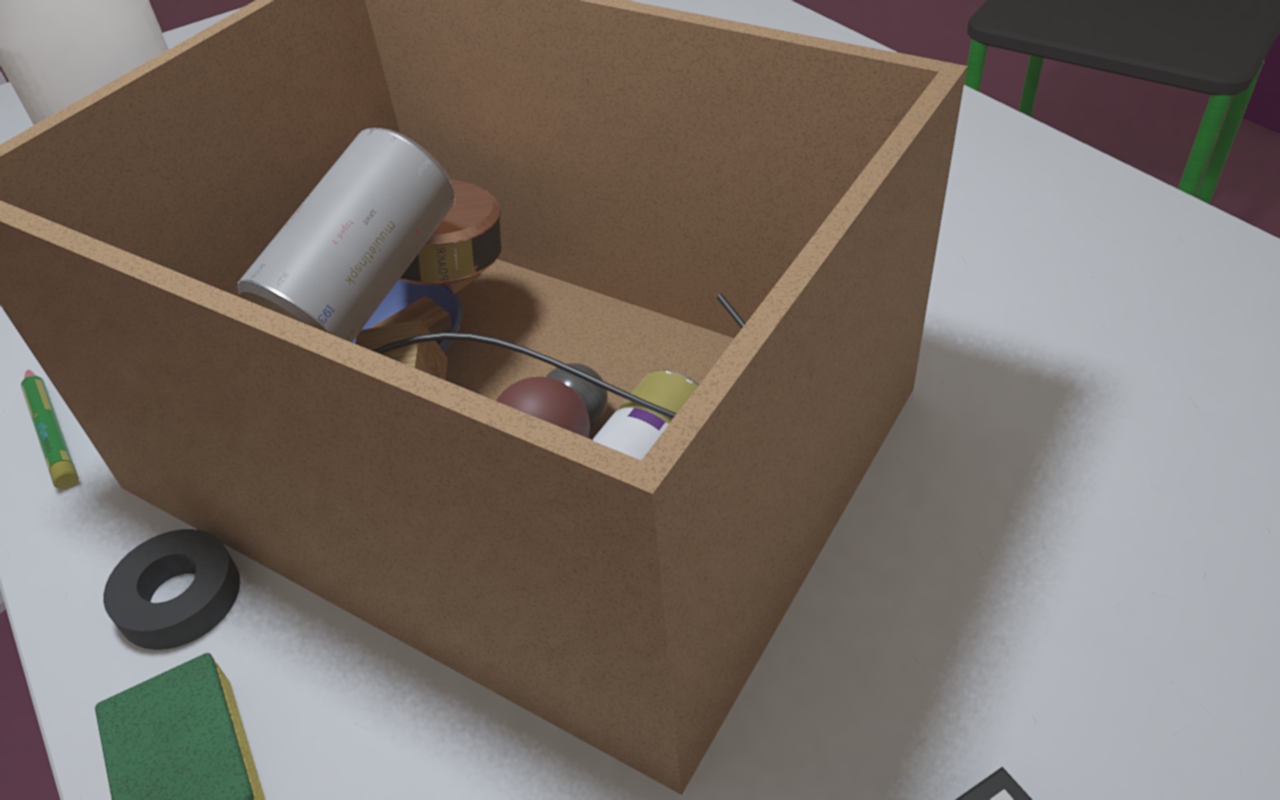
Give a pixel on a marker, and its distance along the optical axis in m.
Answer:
(49, 432), 0.660 m

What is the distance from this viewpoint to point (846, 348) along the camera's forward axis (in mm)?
473

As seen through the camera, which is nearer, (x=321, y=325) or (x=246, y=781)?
(x=246, y=781)

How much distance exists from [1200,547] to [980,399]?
0.15 m

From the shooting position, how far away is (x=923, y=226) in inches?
20.76

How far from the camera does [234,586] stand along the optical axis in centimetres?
57.3

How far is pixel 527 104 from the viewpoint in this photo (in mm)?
653

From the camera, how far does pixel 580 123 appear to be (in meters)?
0.64

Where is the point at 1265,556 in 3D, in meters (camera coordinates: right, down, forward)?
(0.333, 0.083, 0.548)

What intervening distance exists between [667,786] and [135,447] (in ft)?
1.13

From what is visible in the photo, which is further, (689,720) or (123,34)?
(123,34)

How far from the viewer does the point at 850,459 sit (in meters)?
0.56

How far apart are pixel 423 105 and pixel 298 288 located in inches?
8.91

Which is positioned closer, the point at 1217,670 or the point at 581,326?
the point at 1217,670

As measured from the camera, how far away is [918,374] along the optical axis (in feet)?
2.17

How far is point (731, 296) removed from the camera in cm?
66.9

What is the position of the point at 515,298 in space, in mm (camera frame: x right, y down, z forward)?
(-90, -73, 740)

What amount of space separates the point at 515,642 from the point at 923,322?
1.013 feet
